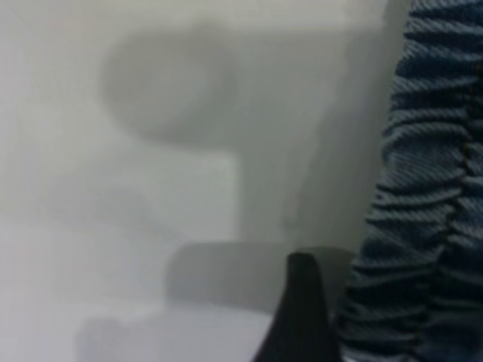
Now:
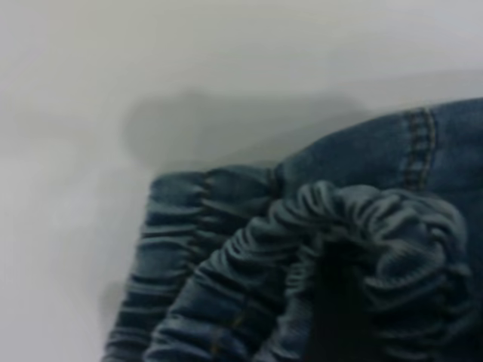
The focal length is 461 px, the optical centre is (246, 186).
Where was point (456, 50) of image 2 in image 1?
out of view
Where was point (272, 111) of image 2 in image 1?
out of view
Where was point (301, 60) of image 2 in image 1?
out of view
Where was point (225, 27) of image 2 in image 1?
out of view
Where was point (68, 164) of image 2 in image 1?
out of view
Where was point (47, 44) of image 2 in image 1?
out of view
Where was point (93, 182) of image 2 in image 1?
out of view
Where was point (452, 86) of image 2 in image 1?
out of view
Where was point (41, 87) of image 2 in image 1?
out of view
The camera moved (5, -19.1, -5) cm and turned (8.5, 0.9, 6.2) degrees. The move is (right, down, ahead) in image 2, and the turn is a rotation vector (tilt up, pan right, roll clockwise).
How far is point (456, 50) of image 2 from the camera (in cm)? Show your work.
Match in image 1: out of view, so can't triangulate
Estimated depth ~ 18.4 cm
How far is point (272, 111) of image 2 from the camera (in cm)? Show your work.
Match in image 1: out of view, so can't triangulate
Estimated depth ~ 17.6 cm
